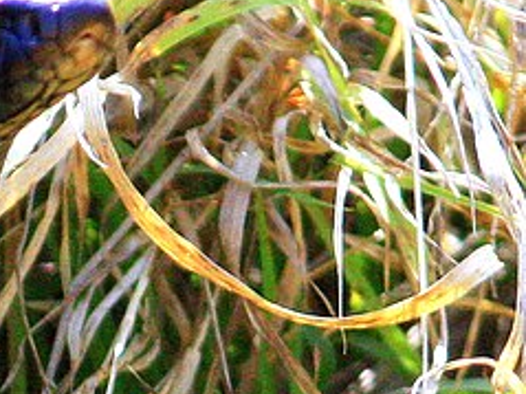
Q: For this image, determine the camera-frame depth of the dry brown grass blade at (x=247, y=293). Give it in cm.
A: 53.0 cm
